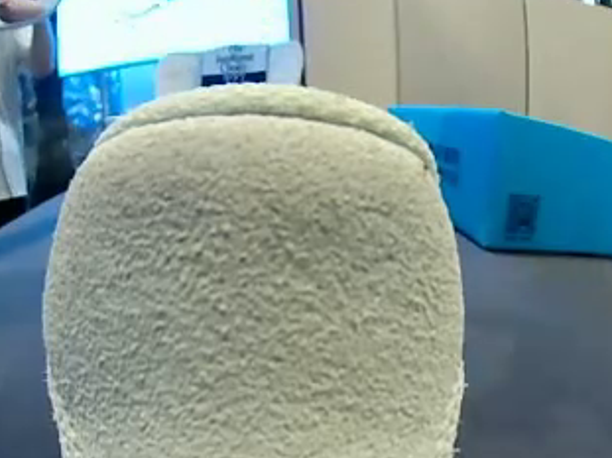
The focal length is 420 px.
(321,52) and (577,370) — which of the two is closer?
(577,370)

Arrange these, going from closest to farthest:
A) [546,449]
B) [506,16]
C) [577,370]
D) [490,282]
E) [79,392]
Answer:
[79,392], [546,449], [577,370], [490,282], [506,16]

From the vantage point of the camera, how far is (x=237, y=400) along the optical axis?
0.051 meters

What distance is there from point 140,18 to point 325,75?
90.1 cm

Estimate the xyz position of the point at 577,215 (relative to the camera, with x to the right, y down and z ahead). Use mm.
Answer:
(304, -35, 397)

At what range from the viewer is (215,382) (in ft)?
0.169

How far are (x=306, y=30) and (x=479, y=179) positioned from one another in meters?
1.694

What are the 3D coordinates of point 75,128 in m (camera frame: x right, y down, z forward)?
(-1.147, -0.584, 1.879)

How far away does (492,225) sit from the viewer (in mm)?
395

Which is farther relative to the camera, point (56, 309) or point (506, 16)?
point (506, 16)

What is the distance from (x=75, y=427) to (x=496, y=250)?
418 mm

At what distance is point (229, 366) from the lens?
52mm

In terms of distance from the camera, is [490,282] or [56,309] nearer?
[56,309]

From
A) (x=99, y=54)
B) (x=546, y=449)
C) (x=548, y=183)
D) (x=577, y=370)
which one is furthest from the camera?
(x=99, y=54)

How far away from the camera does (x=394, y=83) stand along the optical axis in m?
2.225

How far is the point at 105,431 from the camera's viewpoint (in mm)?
51

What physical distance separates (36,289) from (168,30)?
1.710 metres

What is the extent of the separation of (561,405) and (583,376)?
0.130 ft

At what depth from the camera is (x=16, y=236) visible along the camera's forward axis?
47.3 centimetres

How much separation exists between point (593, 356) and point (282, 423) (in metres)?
0.251

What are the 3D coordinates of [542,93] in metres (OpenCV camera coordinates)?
(1.416, -0.902, 2.140)

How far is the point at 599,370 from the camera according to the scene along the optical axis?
0.196 meters

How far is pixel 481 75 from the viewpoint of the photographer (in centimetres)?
218.6
